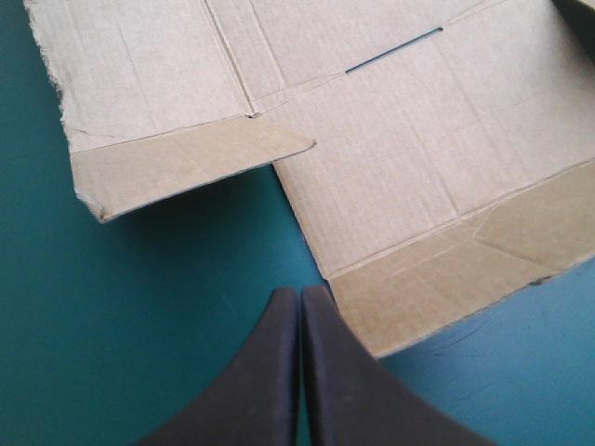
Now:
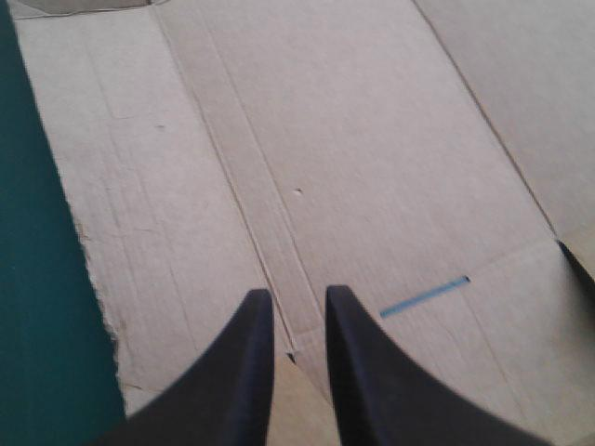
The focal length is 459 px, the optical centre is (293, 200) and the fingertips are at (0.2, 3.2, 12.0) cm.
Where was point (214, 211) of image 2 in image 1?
out of view
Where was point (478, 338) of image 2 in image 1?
[449, 82]
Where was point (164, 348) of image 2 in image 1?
[112, 99]
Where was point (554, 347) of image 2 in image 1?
[534, 84]
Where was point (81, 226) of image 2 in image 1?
out of view
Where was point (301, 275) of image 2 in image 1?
[263, 42]
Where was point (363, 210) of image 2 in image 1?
out of view
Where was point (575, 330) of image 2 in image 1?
[559, 66]
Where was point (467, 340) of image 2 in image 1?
[437, 85]
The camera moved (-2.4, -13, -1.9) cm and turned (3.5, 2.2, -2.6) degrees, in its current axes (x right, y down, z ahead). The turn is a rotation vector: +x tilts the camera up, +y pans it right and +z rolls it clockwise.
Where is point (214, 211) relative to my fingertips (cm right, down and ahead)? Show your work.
Same point in image 1: out of view, so can't triangulate
Depth by eye ≈ 30.9 cm
Right of the camera = (x − centre x) × depth / focal length = (214 − 293) × 30.9 / 459 = -5.3 cm
Down from the camera = (y − centre y) × depth / focal length = (211 − 200) × 30.9 / 459 = 0.7 cm
Offset = (right, down, depth) − fingertips = (-5.3, 0.7, 30.9) − (0.2, 3.2, 12.0) = (-5.5, -2.5, 18.9) cm
Between the fingers? no
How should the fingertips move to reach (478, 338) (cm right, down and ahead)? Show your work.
Same point in image 1: (449, 82)
Lens distortion: small
Corrected for the turn = (449, 82) rotated by (-3.5, -2.2, 2.6) degrees = (432, 119)
Disparity in y = 119 − 338 = -219 px
Pixels from centre = 119 − 200 = -81 px
Depth = (focal length × move down − pixels from centre × move ahead) / disparity = (459 × (-13) − (-81) × (-1.9)) / (-219) = (-5967 − 153.9) / (-219) = -6120.9 / (-219) = 27.9 cm
Right of the camera = (x − centre x) × depth / focal length = (478 − 293) × 27.9 / 459 = 11.2 cm
Down from the camera = (y − centre y) × depth / focal length = (338 − 200) × 27.9 / 459 = 8.4 cm
Offset = (right, down, depth) − fingertips = (11.2, 8.4, 27.9) − (0.2, 3.2, 12.0) = (11.0, 5.2, 15.9) cm
Between the fingers? no
